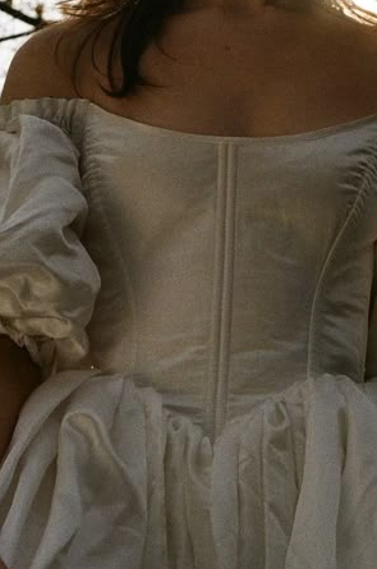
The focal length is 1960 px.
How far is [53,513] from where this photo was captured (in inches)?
84.1

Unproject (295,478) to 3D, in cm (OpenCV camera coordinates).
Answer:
(12, 22, 226)

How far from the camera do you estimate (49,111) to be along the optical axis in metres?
2.56

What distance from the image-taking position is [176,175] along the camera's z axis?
243cm

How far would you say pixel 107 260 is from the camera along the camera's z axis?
244 centimetres

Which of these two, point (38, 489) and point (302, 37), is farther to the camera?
point (302, 37)

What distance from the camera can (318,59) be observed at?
2615 millimetres

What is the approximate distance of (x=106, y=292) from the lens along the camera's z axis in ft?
7.99

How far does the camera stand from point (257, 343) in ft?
7.78

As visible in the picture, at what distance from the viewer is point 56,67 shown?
262 cm

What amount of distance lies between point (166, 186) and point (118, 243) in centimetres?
9

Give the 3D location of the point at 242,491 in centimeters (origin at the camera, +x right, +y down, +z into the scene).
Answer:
(6, 24, 223)

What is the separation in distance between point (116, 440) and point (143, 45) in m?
0.61

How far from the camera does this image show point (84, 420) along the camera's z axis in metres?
2.26

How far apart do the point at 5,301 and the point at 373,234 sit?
53 centimetres

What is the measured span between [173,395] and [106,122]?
15.5 inches

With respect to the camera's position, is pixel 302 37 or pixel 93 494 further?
pixel 302 37

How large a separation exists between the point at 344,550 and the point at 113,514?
26 cm

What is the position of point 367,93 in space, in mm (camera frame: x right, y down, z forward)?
(236, -251, 2607)

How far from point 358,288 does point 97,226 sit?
1.12ft
